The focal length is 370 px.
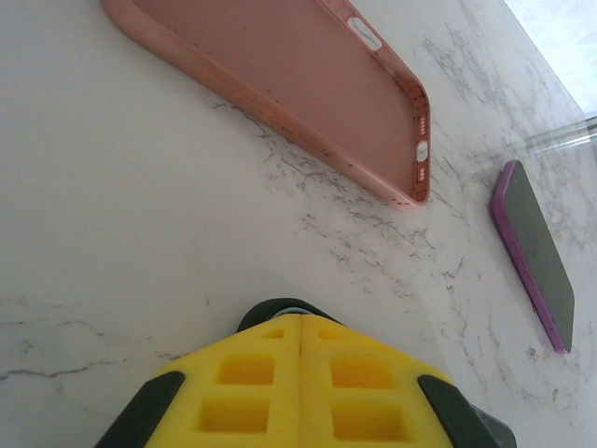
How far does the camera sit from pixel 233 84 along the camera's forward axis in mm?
110

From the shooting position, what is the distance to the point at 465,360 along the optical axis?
0.609 ft

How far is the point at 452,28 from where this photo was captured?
0.895 ft

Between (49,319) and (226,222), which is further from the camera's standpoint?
(226,222)

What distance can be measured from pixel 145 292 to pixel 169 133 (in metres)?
0.044

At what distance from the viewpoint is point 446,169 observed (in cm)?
21.5

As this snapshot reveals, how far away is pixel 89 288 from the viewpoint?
0.265ft

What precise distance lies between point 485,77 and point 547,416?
25.7 centimetres

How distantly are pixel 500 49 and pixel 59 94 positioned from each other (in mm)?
391

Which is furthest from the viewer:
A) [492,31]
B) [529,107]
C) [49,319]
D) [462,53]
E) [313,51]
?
[529,107]

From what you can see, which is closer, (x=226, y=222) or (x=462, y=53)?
(x=226, y=222)

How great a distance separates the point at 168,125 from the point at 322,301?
7.5 centimetres

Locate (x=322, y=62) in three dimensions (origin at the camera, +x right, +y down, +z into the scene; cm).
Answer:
(1.0, -6.7, 15.1)

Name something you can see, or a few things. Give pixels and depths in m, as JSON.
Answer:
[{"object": "empty pink phone case", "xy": [307, 84], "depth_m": 0.142}, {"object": "purple-rimmed phone", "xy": [536, 252], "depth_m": 0.266}]

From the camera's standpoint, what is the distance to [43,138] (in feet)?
0.265

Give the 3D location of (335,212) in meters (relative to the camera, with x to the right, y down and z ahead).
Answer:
(0.015, -0.004, 0.142)

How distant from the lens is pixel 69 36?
8.9 cm

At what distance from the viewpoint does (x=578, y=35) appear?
1.486 ft
